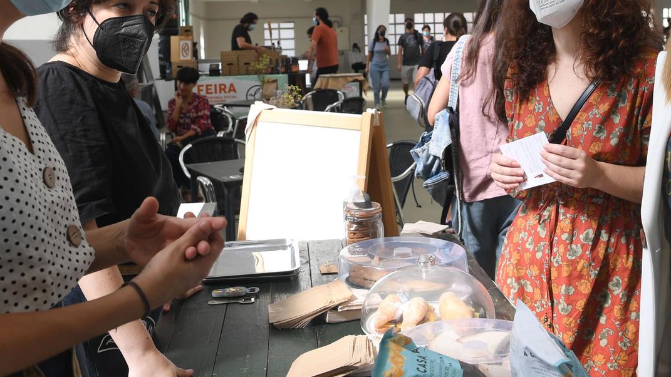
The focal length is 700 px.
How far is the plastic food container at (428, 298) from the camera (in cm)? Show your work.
Endpoints: (360, 319), (488, 293)
Actual size: about 25.4 cm
Size in the image = sqrt((488 - 360)^2 + (319 - 293)^2) = 131 px
Depth = focal length * actual size / size in the image = 700 * 25.4 / 131 = 135.7 cm
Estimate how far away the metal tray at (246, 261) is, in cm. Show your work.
Endpoints: (211, 267), (299, 261)
Actual size: about 23.5 cm
Size in the image = sqrt((299 - 211)^2 + (267 - 261)^2) = 88 px
Depth = focal length * actual size / size in the image = 700 * 23.5 / 88 = 186.9 cm
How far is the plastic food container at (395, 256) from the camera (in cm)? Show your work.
Endpoints: (339, 271), (464, 248)
Actual size: about 30.8 cm
Size in the image = sqrt((464 - 339)^2 + (271 - 248)^2) = 127 px
Depth = focal length * actual size / size in the image = 700 * 30.8 / 127 = 169.8 cm
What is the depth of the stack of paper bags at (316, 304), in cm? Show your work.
Endpoints: (269, 322), (351, 289)
Actual size: about 19.0 cm
Size in the image = sqrt((351 - 269)^2 + (322 - 289)^2) = 88 px
Depth = focal length * actual size / size in the image = 700 * 19.0 / 88 = 151.1 cm
